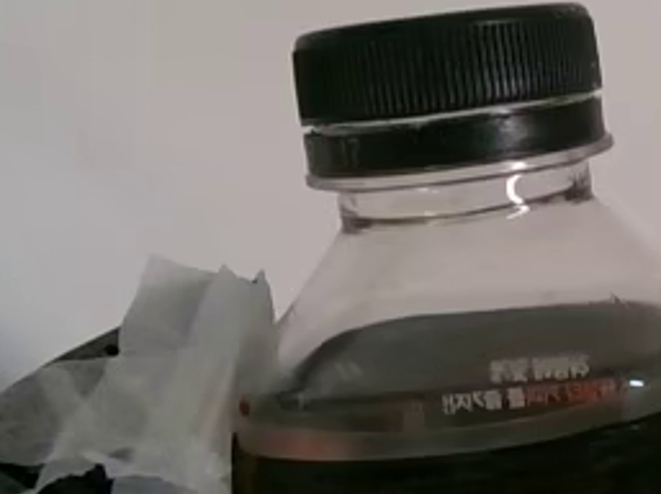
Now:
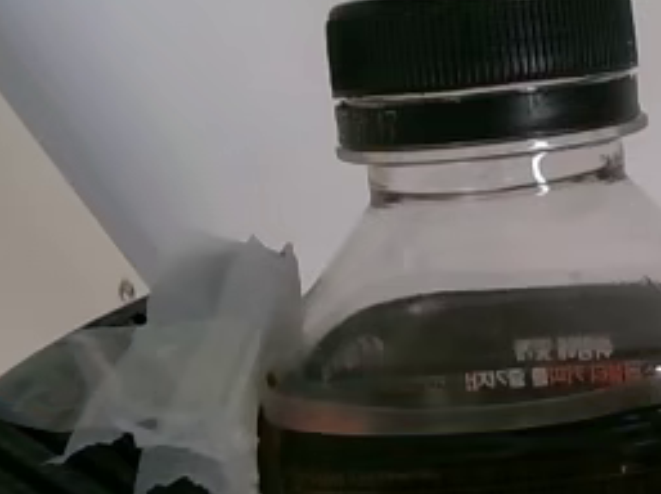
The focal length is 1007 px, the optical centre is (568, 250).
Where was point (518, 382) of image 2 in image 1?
moved
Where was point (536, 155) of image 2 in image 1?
moved
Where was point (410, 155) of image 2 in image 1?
moved
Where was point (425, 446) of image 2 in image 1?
moved
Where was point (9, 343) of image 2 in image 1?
out of view
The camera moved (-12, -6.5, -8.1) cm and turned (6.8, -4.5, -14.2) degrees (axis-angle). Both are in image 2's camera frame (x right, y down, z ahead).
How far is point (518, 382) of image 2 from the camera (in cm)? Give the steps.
Same point in image 1: it moved, so can't triangulate
Estimated depth: about 9.8 cm
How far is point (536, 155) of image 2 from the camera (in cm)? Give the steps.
Same point in image 1: it moved, so can't triangulate
Estimated depth: about 11.0 cm
